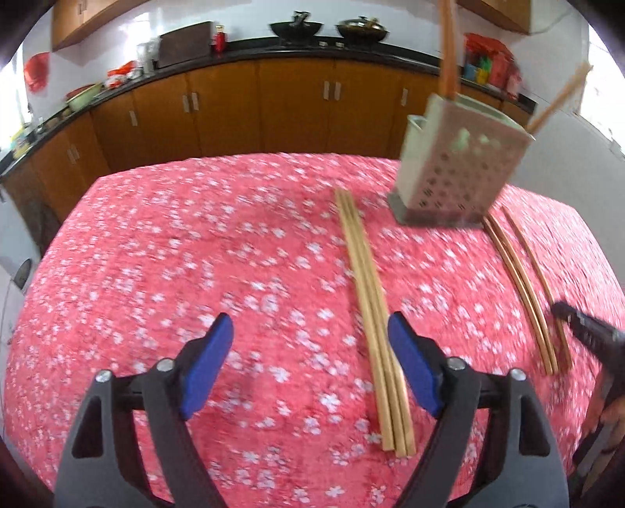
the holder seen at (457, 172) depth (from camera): 8 in
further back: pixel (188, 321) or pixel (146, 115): Pixel (146, 115)
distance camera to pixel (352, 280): 8 in
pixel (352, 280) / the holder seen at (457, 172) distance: 6 in
